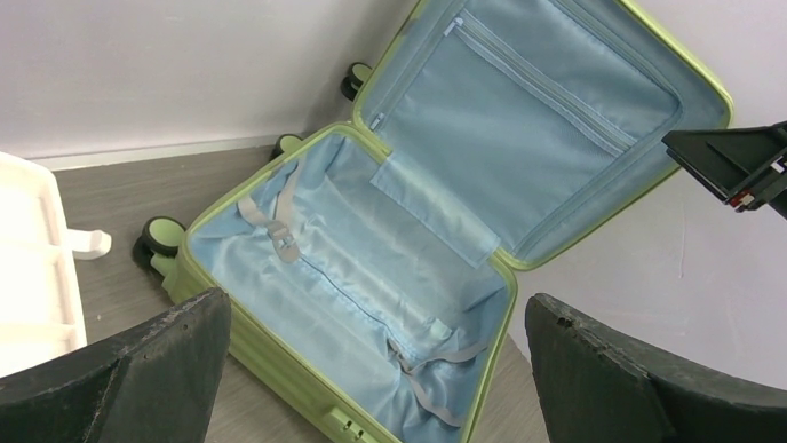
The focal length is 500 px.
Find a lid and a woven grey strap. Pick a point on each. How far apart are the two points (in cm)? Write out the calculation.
Lid: at (531, 89), depth ≈ 70.6 cm
Woven grey strap: at (278, 227), depth ≈ 75.5 cm
Offset across the image ≈ 42.0 cm
Depth offset = 75.5 − 70.6 = 4.9 cm
Distance = √(offset across the image² + depth offset²) = √(42.0² + 4.9²) = 42.3 cm
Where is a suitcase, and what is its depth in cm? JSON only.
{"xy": [365, 247], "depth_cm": 84.3}
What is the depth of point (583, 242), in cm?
84.5
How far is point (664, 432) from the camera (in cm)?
7.4
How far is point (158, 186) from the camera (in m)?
0.701
